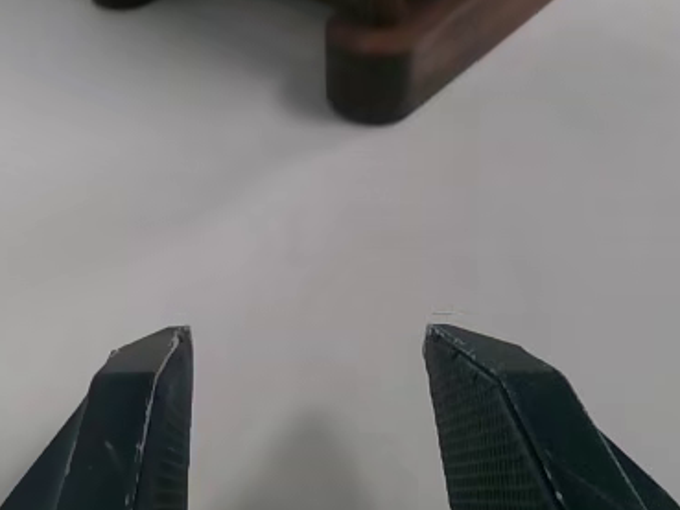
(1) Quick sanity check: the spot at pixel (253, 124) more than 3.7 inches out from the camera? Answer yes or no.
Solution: yes
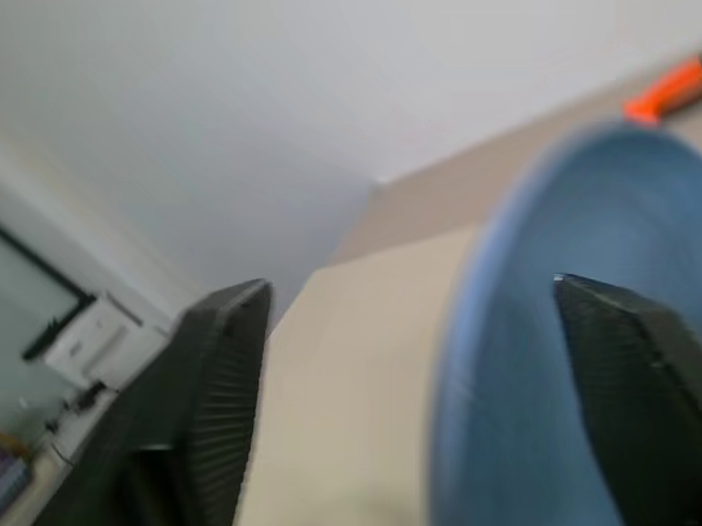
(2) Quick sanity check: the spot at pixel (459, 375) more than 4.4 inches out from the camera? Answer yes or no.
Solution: no
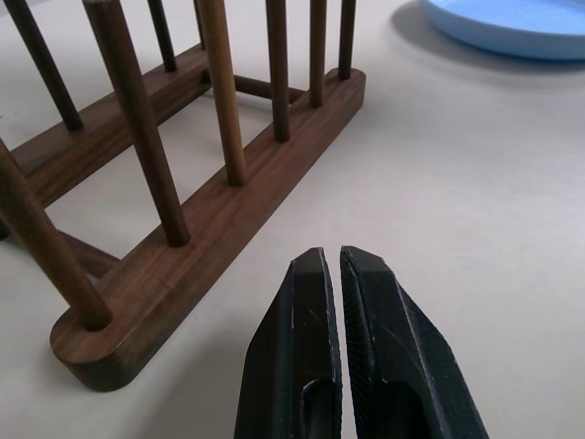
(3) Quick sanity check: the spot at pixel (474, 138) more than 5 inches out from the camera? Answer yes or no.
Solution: yes
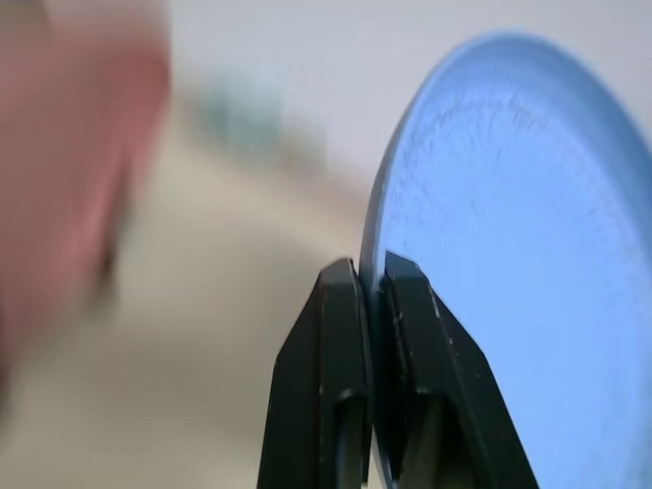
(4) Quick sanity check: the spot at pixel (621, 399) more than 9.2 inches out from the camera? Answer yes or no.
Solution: no
